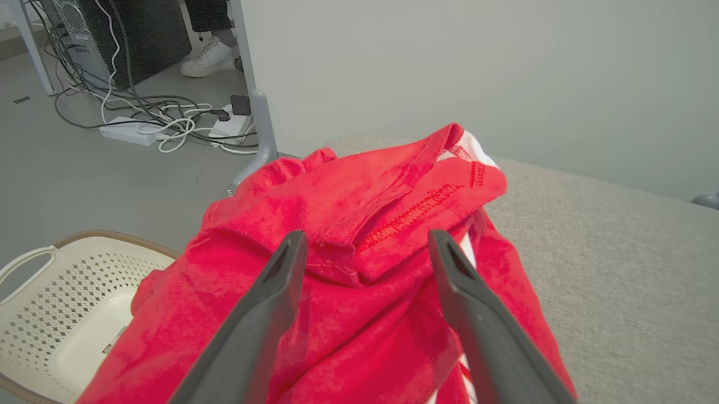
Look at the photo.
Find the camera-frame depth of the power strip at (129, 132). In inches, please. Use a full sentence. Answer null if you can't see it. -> From the lens, the power strip at (129, 132) is about 42.4 inches away.
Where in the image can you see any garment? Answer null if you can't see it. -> (361, 254)
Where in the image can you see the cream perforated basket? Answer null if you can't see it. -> (43, 303)
